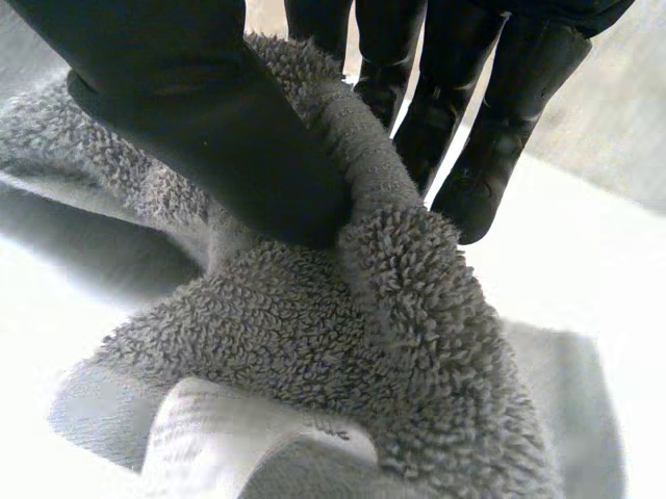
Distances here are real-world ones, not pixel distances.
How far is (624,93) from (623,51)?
56 mm

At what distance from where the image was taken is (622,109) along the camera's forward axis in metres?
0.587

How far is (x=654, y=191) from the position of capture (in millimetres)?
603

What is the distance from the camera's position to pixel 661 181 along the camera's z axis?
594 millimetres

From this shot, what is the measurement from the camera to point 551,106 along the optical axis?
0.631 metres

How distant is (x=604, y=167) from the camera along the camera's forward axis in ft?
2.049

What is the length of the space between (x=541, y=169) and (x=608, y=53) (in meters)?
0.180

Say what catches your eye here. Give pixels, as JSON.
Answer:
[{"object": "white fabric label", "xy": [230, 417]}]

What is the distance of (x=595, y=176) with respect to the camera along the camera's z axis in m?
0.635

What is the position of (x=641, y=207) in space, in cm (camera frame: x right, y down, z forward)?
(45.8, -5.7, 59.5)

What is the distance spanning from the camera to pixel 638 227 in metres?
0.541

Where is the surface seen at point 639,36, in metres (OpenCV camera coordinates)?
(0.419, -0.283, 0.550)

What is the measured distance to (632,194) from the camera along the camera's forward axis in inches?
24.23

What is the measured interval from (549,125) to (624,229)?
0.206 meters
